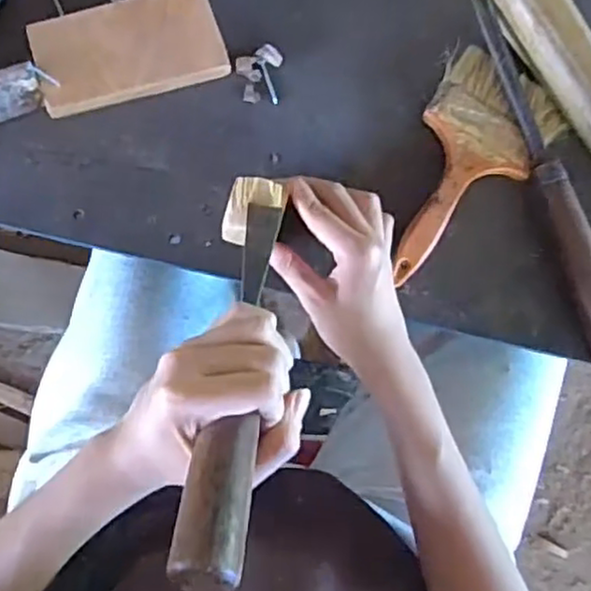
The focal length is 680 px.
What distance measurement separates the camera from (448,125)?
0.501 m

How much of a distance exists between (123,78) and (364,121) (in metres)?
0.178

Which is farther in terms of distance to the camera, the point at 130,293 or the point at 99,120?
the point at 130,293

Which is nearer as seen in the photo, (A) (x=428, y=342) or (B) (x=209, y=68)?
(B) (x=209, y=68)

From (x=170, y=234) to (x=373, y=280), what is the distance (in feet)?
0.495

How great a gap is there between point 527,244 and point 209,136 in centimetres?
24.7

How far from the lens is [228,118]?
496 millimetres

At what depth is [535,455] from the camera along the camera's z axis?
21.81 inches

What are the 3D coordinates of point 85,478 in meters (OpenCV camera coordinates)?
(-0.115, 0.099, 0.372)

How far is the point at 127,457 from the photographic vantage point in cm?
36.8

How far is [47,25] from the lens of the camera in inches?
18.51

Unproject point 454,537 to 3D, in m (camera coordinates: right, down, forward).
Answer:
(0.094, 0.142, 0.411)

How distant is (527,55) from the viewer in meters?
0.509

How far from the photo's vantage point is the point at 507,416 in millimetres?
533

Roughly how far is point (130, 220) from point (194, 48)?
0.133 m

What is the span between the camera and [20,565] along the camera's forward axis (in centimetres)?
36.3

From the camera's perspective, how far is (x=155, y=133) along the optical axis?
48.7 cm

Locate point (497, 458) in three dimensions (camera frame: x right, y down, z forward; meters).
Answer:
(0.150, 0.121, 0.520)

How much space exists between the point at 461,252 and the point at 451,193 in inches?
1.80

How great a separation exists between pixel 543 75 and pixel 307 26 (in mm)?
182
